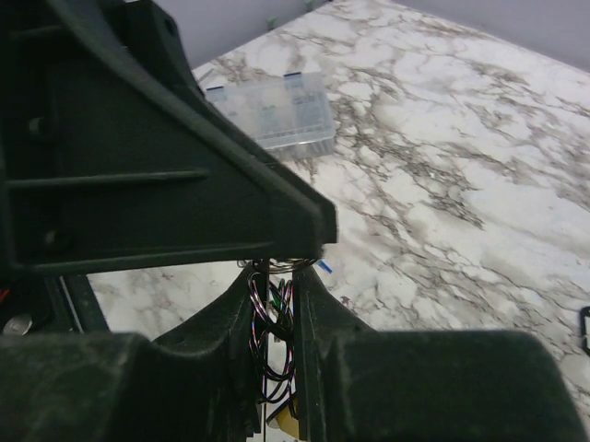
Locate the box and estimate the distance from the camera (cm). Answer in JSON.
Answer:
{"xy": [277, 115], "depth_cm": 48.5}

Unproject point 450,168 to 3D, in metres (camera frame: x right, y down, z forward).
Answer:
(0.188, -0.069, 0.444)

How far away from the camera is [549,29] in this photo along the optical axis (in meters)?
0.537

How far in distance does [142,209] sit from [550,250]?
402 mm

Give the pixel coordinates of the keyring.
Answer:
[293, 265]

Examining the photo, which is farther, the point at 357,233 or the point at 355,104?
the point at 355,104

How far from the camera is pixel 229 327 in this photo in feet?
0.265

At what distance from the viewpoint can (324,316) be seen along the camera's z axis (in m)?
0.087

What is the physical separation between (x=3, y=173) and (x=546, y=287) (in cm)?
40.9

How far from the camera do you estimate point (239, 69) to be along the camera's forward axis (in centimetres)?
63.5

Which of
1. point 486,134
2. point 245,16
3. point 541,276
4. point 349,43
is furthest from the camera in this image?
point 245,16

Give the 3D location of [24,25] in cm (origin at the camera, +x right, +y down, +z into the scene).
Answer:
(-7.2, -5.3, 9.5)

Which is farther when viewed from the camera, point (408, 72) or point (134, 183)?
point (408, 72)

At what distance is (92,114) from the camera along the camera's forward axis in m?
0.100

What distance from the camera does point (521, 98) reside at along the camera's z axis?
1.653ft

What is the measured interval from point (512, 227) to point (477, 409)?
41.8 cm

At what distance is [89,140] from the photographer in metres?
0.101

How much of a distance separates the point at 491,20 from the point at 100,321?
0.730 metres

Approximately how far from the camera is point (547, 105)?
0.489 metres
